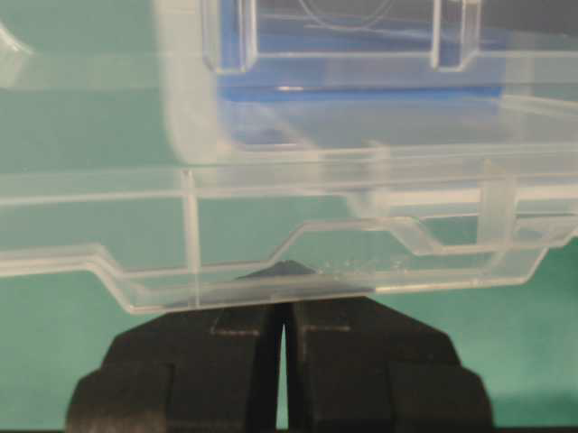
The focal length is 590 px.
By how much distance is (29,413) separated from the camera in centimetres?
35.1

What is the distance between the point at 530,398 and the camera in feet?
1.26

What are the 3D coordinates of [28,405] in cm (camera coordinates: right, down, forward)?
(-15.3, 10.8, 35.0)

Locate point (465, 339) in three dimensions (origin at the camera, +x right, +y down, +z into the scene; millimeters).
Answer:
(114, 73, 370)

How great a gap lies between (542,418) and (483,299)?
98 mm

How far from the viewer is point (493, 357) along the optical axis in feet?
1.23

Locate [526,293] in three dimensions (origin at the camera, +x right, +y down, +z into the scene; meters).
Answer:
(0.151, 0.043, 0.367)

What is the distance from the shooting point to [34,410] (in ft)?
1.15

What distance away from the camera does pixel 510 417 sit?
1.266 feet

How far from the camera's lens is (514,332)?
37.3 centimetres

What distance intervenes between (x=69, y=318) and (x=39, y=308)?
1.8cm

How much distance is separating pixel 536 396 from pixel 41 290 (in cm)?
31.8

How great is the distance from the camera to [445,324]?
367 millimetres

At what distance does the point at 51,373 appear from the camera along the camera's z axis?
34.8 cm

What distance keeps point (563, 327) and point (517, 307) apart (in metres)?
0.04

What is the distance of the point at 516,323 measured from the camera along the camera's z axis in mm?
371
